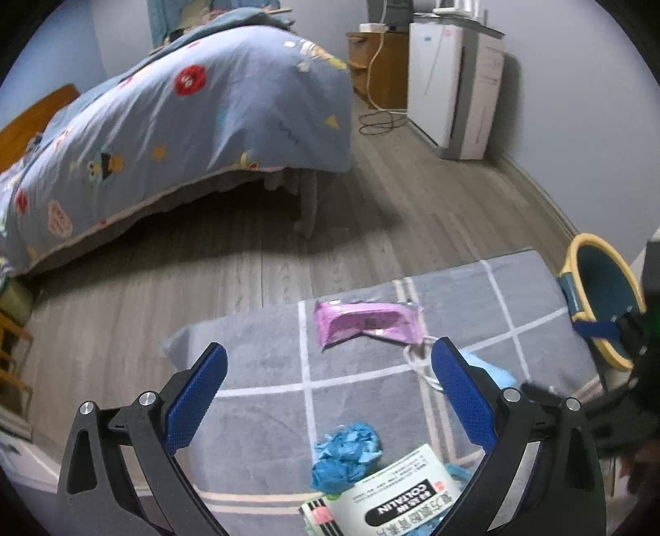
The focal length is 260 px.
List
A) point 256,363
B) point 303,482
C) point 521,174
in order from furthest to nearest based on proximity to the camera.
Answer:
point 521,174 → point 256,363 → point 303,482

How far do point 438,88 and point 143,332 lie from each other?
4.105ft

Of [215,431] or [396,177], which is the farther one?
[396,177]

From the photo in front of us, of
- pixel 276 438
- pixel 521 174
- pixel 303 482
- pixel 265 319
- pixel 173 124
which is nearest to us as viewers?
pixel 303 482

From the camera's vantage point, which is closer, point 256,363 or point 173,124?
point 256,363

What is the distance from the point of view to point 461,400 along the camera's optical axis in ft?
0.247

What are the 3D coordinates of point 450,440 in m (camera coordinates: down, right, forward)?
(0.167, 0.118, 0.187)

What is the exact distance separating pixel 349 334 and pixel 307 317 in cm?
5.1

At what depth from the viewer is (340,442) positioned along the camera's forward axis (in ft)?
0.595

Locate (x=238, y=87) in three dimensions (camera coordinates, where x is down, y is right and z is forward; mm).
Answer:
(-367, -184, 398)

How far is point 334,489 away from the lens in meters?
0.151

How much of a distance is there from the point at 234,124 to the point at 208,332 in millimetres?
403

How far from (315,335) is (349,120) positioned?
0.457 metres

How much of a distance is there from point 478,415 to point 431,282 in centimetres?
24.5

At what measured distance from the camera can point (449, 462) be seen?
0.567ft

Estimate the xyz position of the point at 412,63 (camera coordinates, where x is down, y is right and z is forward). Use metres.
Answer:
(-0.900, 0.360, 0.810)

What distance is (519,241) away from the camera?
61.6cm

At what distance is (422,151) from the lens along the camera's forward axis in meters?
0.935

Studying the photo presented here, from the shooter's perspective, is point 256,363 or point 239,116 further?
point 239,116

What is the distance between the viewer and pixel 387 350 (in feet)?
0.823

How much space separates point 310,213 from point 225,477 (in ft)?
1.910

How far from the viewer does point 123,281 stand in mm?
631

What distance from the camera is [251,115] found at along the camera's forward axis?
1.382 ft
